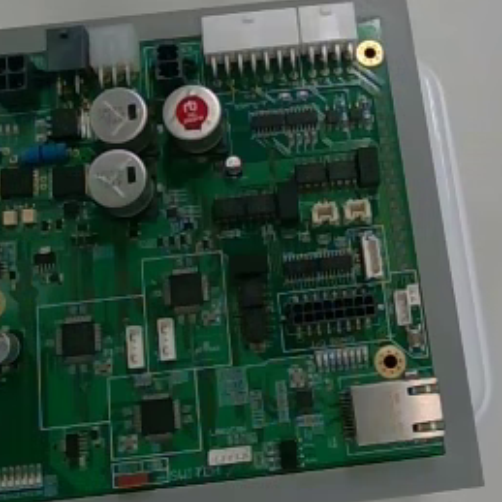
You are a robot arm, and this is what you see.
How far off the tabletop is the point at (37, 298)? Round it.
About 13 centimetres.
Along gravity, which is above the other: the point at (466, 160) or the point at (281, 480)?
The point at (281, 480).
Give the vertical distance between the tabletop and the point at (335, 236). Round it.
About 14 centimetres.
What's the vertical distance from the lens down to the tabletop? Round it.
About 37 centimetres.
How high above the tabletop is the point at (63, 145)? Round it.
About 14 centimetres.
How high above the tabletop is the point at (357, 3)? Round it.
About 14 centimetres.
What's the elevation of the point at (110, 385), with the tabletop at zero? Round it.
About 13 centimetres.
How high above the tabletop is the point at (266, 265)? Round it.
About 14 centimetres.
